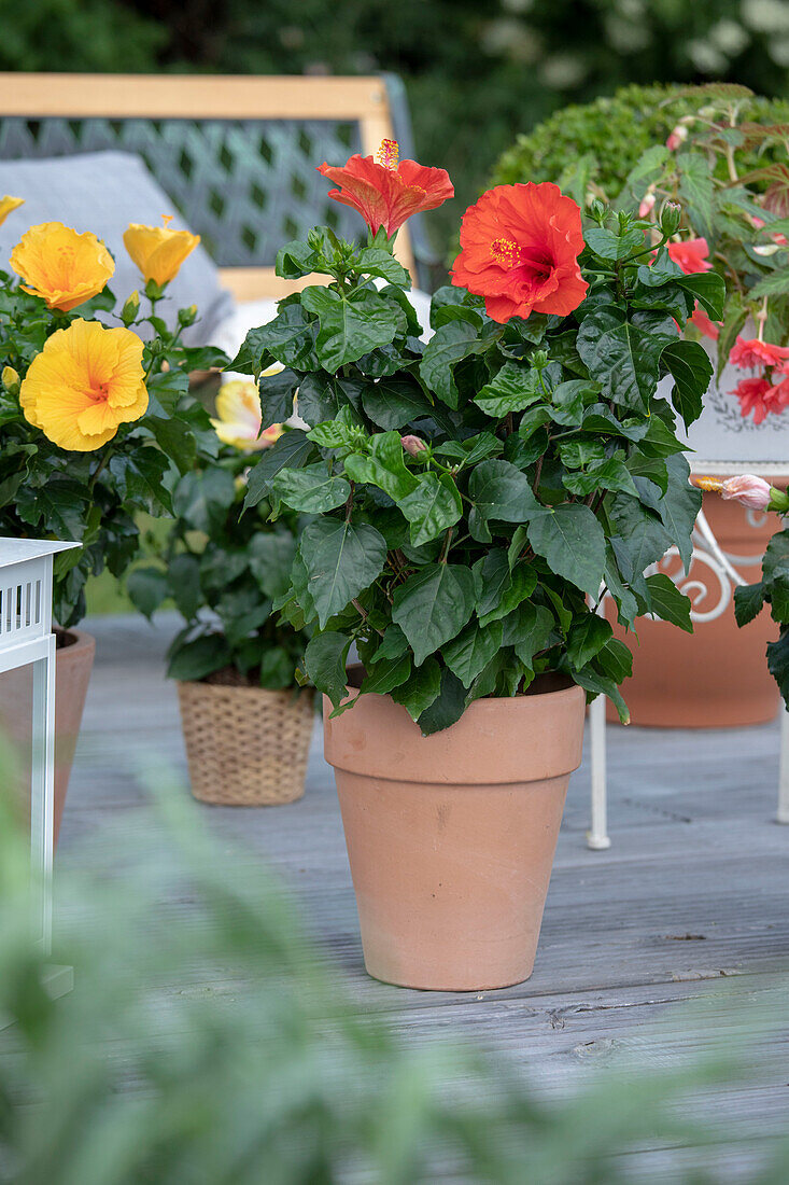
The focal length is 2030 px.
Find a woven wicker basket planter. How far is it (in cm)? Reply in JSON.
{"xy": [245, 743], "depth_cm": 208.2}
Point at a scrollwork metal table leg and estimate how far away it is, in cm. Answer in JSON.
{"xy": [599, 778], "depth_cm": 196.2}
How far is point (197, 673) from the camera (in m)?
2.089
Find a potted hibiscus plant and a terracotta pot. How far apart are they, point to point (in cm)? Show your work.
Potted hibiscus plant: pixel (475, 537), depth ≈ 150.7 cm
Terracotta pot: pixel (454, 833), depth ≈ 159.1 cm
Offset in the image plane ≈ 23.1 cm
Depth offset = 159.1 − 150.7 = 8.4 cm
Straight-line distance = √(offset in the image plane² + depth offset²) = √(23.1² + 8.4²) = 24.6 cm
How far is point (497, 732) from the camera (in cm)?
157.7
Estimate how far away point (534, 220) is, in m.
1.493
